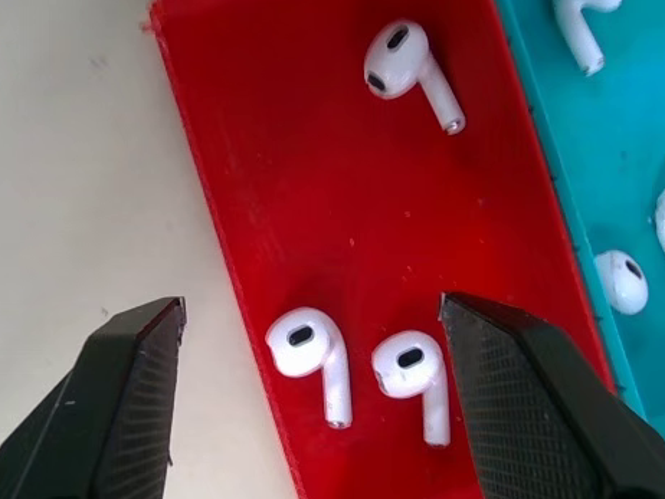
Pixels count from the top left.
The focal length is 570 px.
> Estimate the true distance between pixel <495, 476> and pixel <74, 427>. Reply in plain English.
Between pixel <495, 476> and pixel <74, 427>, the distance is 59 mm.
> Work out how far pixel <367, 479> is from the camera's viewpoint. Reply in plain English.
The depth at pixel <367, 479> is 164 mm.
> Guess how far pixel <74, 427> is from the lens. Reply in plain English.
The depth of pixel <74, 427> is 62 mm.
> Check whether the distance from the camera to pixel <612, 332> is below 200 mm. Return a boolean.
True
> Pixel <418, 498> is how far from the camera? Reply in plain English.
Pixel <418, 498> is at a depth of 166 mm.
> Along the viewing direction, how far away is pixel <268, 350>? Reply in plain English.
Seen from the camera, pixel <268, 350> lies at a depth of 163 mm.
> Of pixel <495, 476> and pixel <397, 406>, which one is farther from the camera? Reply in plain English.
Looking at pixel <397, 406> and pixel <495, 476>, the one further back is pixel <397, 406>.
> how far pixel <397, 406> from pixel <418, 498>
Reply in plain English.
Taking depth into account, pixel <397, 406> and pixel <418, 498> are 27 mm apart.
